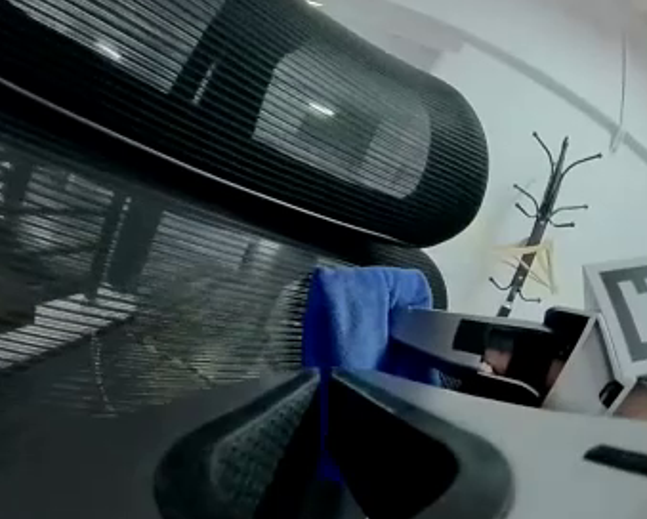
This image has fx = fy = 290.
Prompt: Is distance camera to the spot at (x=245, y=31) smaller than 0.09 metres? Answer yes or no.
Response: No.

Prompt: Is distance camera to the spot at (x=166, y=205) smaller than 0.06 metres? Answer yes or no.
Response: No.

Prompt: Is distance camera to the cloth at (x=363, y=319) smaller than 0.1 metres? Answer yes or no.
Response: No.

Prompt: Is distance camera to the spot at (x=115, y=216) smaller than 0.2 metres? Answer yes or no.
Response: Yes.

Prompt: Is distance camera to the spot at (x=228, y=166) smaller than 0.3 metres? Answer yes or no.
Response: Yes.

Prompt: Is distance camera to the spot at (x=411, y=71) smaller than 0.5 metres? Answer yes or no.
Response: Yes.

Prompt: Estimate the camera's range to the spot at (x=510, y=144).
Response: About 1.195 metres.

